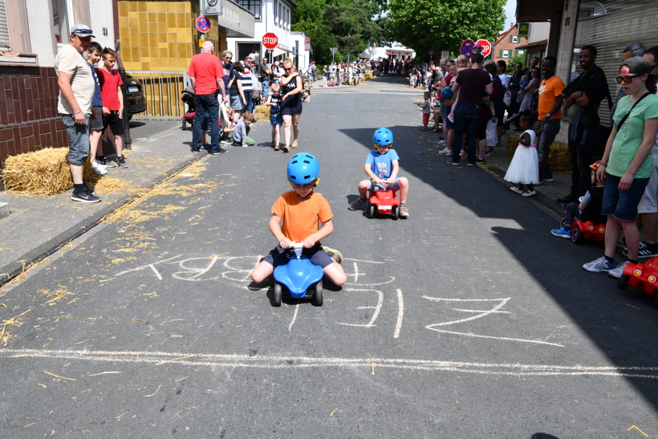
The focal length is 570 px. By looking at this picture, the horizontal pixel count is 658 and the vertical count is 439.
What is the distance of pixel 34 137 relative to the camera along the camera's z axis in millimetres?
8906

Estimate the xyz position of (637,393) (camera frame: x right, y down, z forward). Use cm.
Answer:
(189, 107, 347)

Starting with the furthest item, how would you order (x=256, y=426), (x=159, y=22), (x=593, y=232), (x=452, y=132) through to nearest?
(x=159, y=22)
(x=452, y=132)
(x=593, y=232)
(x=256, y=426)

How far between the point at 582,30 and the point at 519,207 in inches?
291

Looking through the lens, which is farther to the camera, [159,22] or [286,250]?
[159,22]

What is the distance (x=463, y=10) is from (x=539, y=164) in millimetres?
47551

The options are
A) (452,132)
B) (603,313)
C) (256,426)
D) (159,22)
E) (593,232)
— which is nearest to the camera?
(256,426)

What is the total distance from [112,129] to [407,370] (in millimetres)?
8088

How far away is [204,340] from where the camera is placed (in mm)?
4031

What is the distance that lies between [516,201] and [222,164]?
558cm

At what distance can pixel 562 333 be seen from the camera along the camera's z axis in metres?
4.27

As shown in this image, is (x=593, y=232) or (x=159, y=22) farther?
(x=159, y=22)

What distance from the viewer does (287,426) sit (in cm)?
309

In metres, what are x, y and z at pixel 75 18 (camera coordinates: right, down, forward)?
(-4.75, -3.78, 10.63)

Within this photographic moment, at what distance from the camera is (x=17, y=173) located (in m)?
7.84

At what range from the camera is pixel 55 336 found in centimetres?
406

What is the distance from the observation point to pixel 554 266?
5727mm

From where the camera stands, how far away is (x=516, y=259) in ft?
19.4

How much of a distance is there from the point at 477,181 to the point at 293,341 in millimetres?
6672

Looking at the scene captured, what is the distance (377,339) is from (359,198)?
380 cm

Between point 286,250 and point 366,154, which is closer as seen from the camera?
point 286,250

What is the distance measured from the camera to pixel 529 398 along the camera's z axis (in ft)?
11.1

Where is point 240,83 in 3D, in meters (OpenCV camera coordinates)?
(-2.21, -3.40, 14.15)
